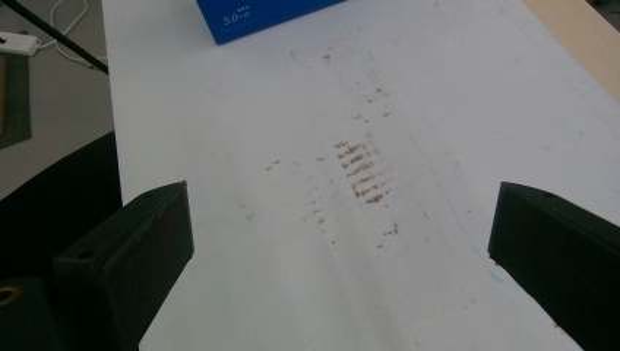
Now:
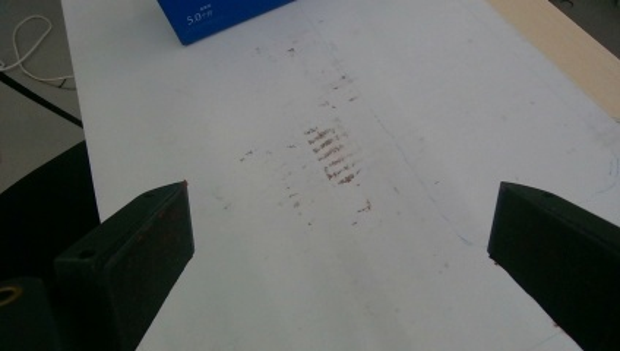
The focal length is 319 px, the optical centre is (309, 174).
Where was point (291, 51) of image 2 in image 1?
[326, 59]
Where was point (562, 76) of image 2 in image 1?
[617, 107]
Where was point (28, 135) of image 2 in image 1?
[59, 113]
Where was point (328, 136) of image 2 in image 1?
[358, 152]
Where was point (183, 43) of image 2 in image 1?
[217, 42]
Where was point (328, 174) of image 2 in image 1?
[355, 192]
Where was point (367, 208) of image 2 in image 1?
[394, 231]
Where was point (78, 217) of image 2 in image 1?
[102, 210]
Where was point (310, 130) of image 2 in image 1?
[340, 144]
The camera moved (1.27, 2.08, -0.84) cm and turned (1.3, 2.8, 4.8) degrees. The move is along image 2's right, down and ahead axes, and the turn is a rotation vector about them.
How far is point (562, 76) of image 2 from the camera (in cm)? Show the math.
Match in image 1: (617, 107)
Lens distortion: small
With the camera's turn undone = (617, 107) rotated by (-1.3, -2.8, -4.8) degrees = (581, 94)
Shift in x = 581 − 562 = 19 px
Pixels from centre = 581 − 309 = 272 px
Depth = (focal length × move right − pixels from centre × move ahead) / shift = (319 × 1.27 − 272 × (-0.84)) / 19 = (405.13 − (-228.48)) / 19 = 633.61 / 19 = 33.3 cm
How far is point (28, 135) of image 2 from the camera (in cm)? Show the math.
Match in image 1: (59, 113)
Lens distortion: small
With the camera's turn undone = (59, 113) rotated by (-1.3, -2.8, -4.8) degrees = (30, 141)
Shift in y = 141 − 135 = 6 px, too small to triangulate
Estimated depth ≈ 119.9 cm
